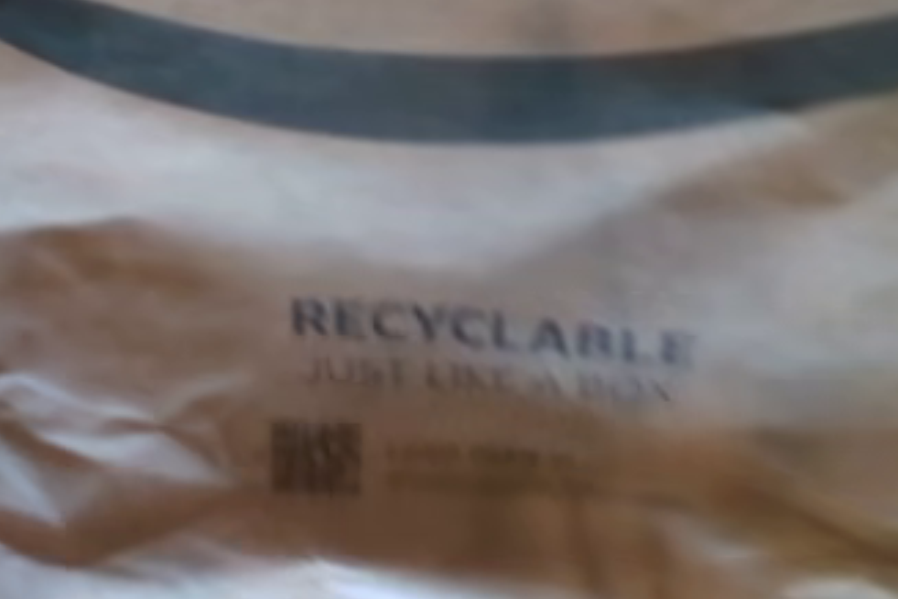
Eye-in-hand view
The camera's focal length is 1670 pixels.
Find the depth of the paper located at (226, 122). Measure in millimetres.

From the viewpoint of this photo, the paper located at (226, 122) is 344 millimetres away.

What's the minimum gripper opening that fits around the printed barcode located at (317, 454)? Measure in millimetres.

The printed barcode located at (317, 454) is roughly 22 millimetres across.

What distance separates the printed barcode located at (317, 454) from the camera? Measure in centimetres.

The distance between the lens and the printed barcode located at (317, 454) is 41.6 centimetres.

